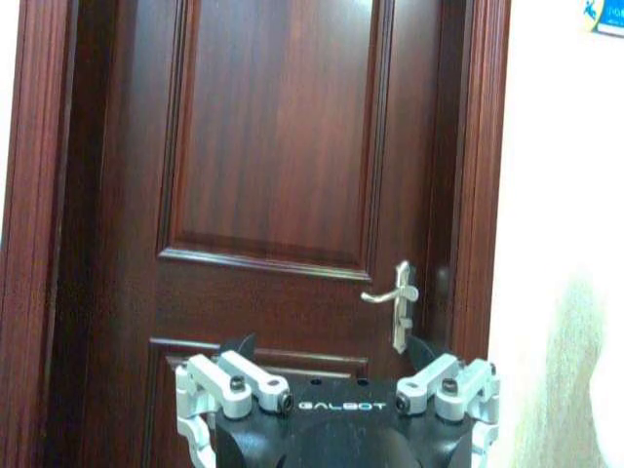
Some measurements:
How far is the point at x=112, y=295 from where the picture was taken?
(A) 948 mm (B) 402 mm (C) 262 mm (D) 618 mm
D

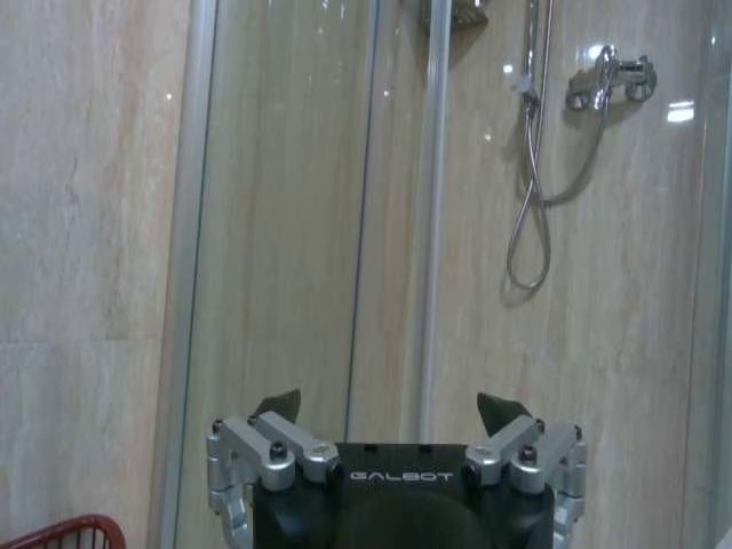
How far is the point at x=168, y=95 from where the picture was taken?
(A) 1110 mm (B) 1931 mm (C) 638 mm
C

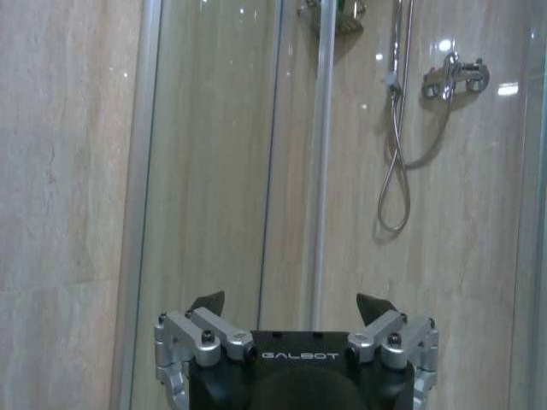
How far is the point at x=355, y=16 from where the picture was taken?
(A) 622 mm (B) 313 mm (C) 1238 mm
C

